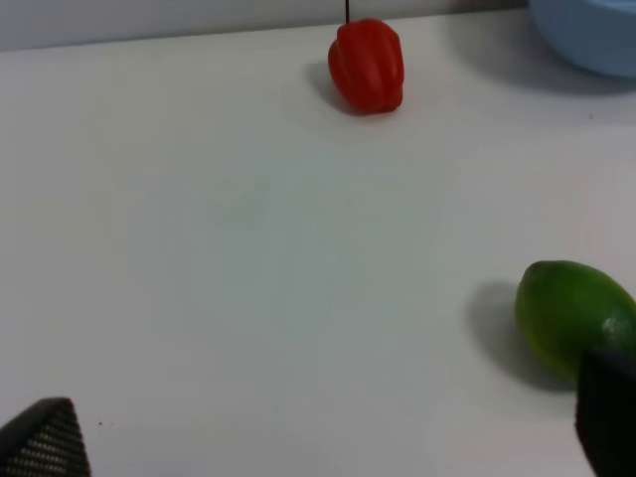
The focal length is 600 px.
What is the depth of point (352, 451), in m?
0.35
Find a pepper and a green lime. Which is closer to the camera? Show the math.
Pepper: at (365, 52), depth ~ 52.2 cm
Green lime: at (572, 310), depth ~ 34.0 cm
Comparison: 34.0 < 52.2
Closer to the camera: green lime
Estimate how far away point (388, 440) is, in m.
0.35
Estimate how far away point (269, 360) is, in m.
0.39
